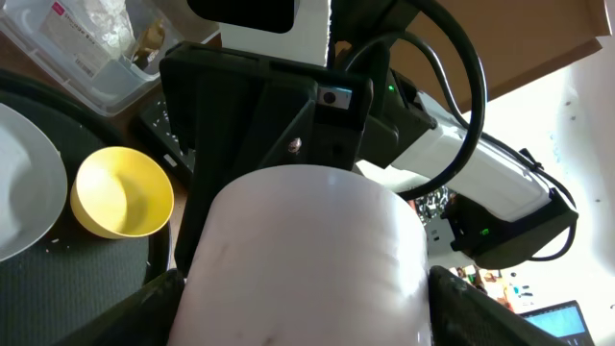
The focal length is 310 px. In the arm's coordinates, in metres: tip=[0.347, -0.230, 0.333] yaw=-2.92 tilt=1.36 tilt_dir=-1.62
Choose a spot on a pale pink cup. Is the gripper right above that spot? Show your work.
Pale pink cup: at (307, 259)
Where the gripper would land: (305, 284)
Offset right in the picture: about -0.020 m
Offset up in the picture: about -0.007 m (as if seen from straight overhead; perspective puts the point's pixel above the landing spot)
Picture right, in the arm's axes = (cos(yaw), sin(yaw)) = (cos(-2.92), sin(-2.92)) = (-0.976, -0.220)
Picture up, in the arm's axes = (-sin(yaw), cos(yaw)) = (0.220, -0.976)
Move = offset right * picture right + offset up * picture up = -0.020 * (-0.976, -0.220) + (-0.007) * (0.220, -0.976) = (0.018, 0.011) m
Target = tip + move = (0.347, -0.230) + (0.018, 0.011) = (0.365, -0.219) m
Length of the move = sqrt(0.018^2 + 0.011^2) = 0.021 m
Lined up (within 0.02 m)? 0.021 >= 0.02, so no
